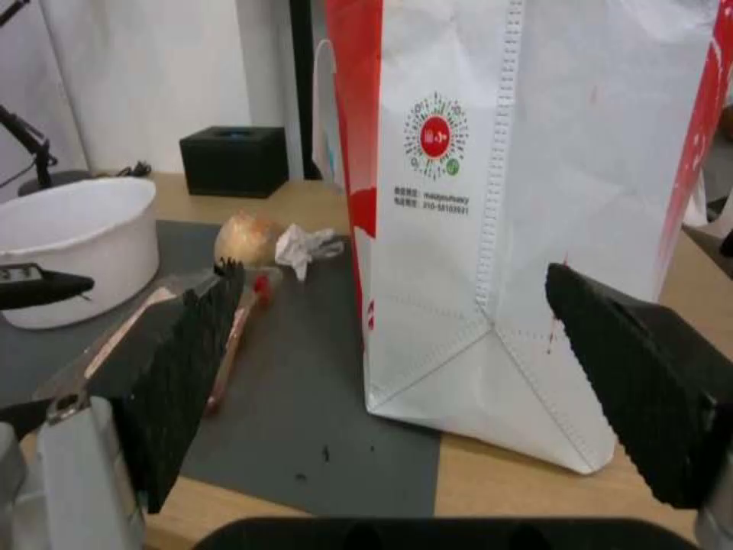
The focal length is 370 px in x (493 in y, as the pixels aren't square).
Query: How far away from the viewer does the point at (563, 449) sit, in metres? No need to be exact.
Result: Its depth is about 0.30 metres.
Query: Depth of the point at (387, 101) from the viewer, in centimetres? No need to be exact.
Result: 27 centimetres, roughly.
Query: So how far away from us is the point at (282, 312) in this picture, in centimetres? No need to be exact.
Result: Roughly 49 centimetres.
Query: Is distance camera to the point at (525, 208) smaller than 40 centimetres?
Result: Yes
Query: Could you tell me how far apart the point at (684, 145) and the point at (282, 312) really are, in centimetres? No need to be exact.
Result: They're about 42 centimetres apart.
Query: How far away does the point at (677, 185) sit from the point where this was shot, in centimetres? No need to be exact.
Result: Depth: 23 centimetres.
